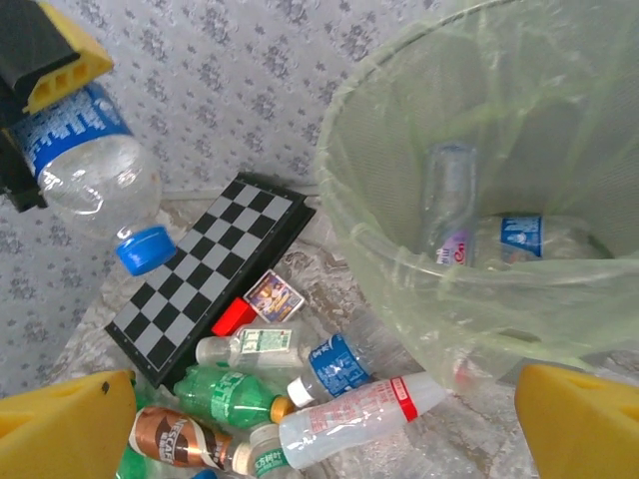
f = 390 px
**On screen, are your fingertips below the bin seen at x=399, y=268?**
Yes.

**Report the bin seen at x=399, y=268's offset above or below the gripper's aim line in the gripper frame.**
Down 30 millimetres.

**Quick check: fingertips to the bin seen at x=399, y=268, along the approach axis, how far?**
Around 111 millimetres.

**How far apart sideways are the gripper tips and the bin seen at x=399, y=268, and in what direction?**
Right 41 millimetres.

